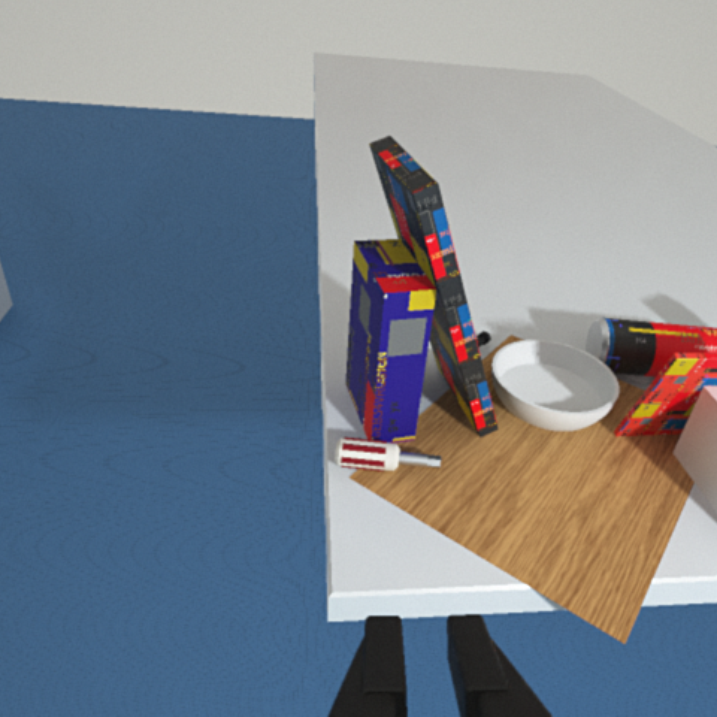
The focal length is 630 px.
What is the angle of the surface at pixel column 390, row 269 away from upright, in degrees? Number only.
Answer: 90
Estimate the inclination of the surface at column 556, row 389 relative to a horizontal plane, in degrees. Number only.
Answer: 0
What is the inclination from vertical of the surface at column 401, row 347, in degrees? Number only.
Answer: 0
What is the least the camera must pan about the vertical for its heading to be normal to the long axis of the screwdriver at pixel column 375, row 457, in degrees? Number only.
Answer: 6
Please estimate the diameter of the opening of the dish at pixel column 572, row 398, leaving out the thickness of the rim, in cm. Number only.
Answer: 11
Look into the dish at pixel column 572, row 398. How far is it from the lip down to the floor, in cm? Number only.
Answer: 2
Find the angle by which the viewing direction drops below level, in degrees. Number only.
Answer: 35
